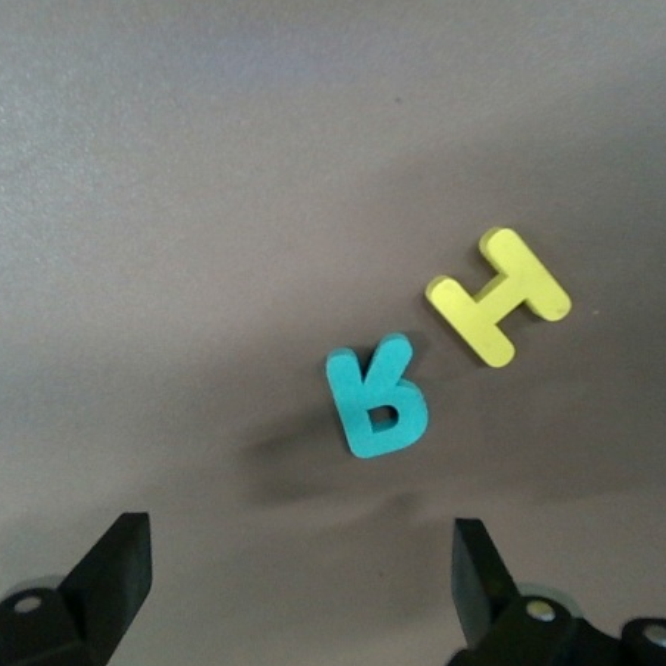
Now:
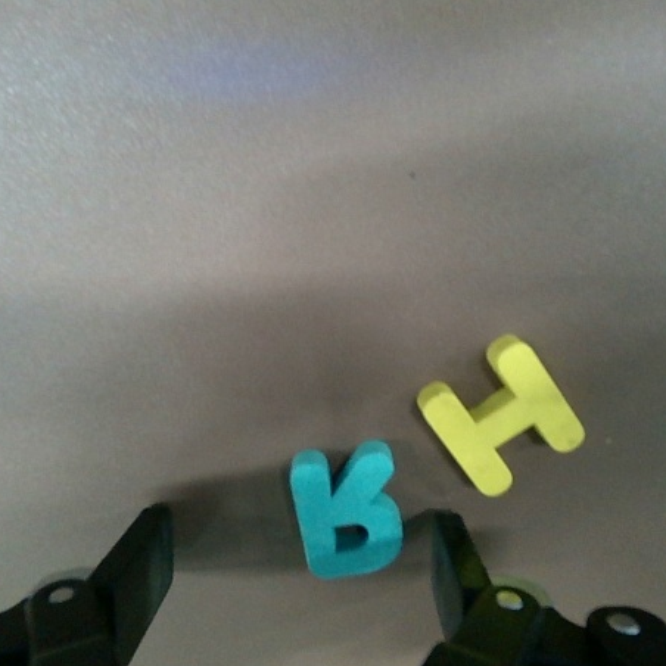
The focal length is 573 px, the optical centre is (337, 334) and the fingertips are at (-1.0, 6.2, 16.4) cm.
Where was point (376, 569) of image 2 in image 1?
[409, 444]
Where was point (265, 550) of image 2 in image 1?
[310, 437]
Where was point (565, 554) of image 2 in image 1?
[569, 415]
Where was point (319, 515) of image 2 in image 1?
[354, 401]
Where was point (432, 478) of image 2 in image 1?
[446, 360]
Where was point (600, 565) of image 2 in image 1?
[602, 422]
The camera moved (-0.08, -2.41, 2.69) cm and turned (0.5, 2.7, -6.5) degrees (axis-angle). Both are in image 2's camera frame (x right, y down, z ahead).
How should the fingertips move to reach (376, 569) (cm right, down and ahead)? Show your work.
Match in image 1: (409, 444)
Lens distortion: small
Without the rotation = (409, 444) rotated by (-0.5, -2.7, 6.5) degrees = (369, 455)
Shift in y = 455 - 569 = -114 px
Pixels from centre = 455 - 334 = 121 px
Depth = (focal length * move down - pixels from centre * move ahead) / shift = (573 * (-2.41) - 121 * 2.69) / (-114) = (-1380.93 - 325.49) / (-114) = -1706.42 / (-114) = 15.0 cm
Right of the camera = (x - centre x) * depth / focal length = (376 - 337) * 15.0 / 573 = 1.0 cm
Down from the camera = (y - centre y) * depth / focal length = (569 - 334) * 15.0 / 573 = 6.2 cm
Offset = (right, down, depth) - fingertips = (1.0, 6.2, 15.0) - (-1.0, 6.2, 16.4) = (2.0, 0.0, -1.4) cm
Between the fingers? maybe
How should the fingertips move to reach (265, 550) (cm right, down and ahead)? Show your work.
Match in image 1: (310, 437)
Lens distortion: small
Without the rotation = (310, 437) rotated by (-0.5, -2.7, 6.5) degrees = (271, 437)
Shift in y = 437 - 550 = -113 px
Pixels from centre = 437 - 334 = 103 px
Depth = (focal length * move down - pixels from centre * move ahead) / shift = (573 * (-2.41) - 103 * 2.69) / (-113) = (-1380.93 - 277.07) / (-113) = -1658 / (-113) = 14.7 cm
Right of the camera = (x - centre x) * depth / focal length = (265 - 337) * 14.7 / 573 = -1.8 cm
Down from the camera = (y - centre y) * depth / focal length = (550 - 334) * 14.7 / 573 = 5.5 cm
Offset = (right, down, depth) - fingertips = (-1.8, 5.5, 14.7) - (-1.0, 6.2, 16.4) = (-0.8, -0.7, -1.7) cm
Between the fingers? yes
